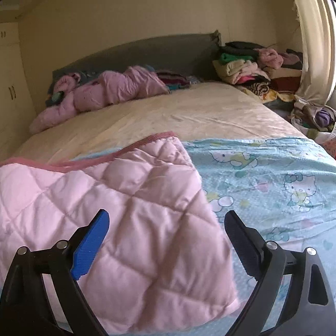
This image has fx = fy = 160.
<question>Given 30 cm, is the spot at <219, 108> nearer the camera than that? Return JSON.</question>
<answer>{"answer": false}</answer>
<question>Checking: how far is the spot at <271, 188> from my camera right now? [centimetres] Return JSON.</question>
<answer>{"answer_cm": 27.9}</answer>
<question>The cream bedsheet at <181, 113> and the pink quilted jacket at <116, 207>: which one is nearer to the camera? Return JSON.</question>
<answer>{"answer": "pink quilted jacket"}</answer>
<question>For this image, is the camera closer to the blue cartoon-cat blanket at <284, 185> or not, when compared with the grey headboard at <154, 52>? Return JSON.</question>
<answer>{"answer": true}</answer>
